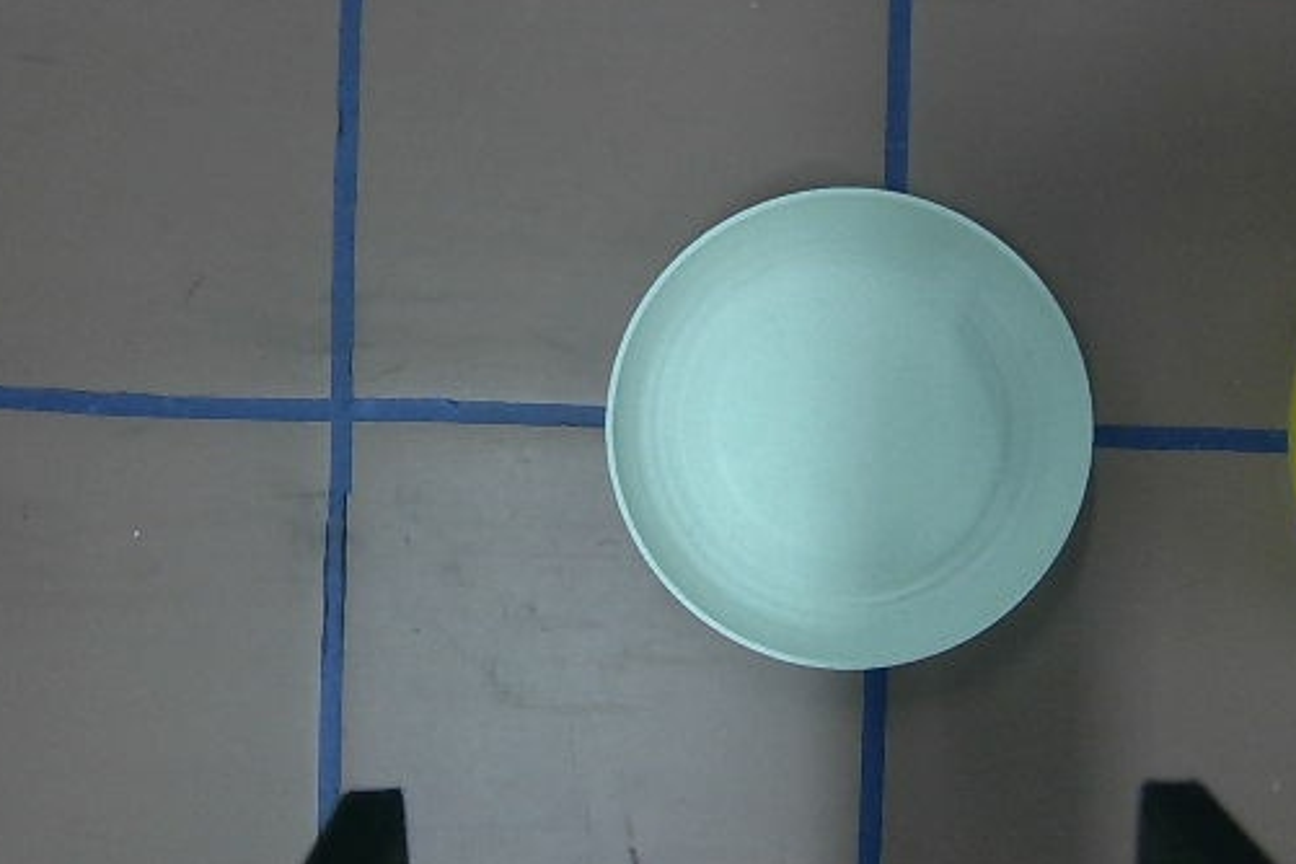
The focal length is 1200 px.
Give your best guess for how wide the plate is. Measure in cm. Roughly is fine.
20
